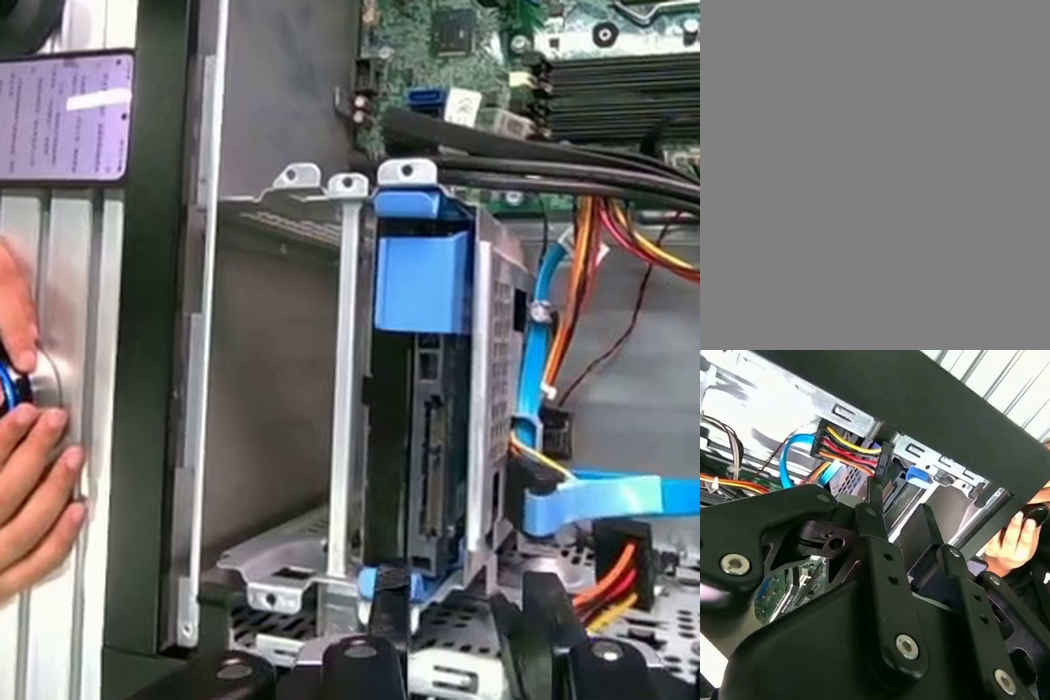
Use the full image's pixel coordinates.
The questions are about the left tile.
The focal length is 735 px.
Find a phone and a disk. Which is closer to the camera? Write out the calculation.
Phone: pixel (32, 117), depth ≈ 43.6 cm
Disk: pixel (424, 397), depth ≈ 20.6 cm
Compare the depths: 20.6 < 43.6
Answer: disk
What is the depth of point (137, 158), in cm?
21.4
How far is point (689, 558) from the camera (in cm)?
31.5
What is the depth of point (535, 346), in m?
0.27
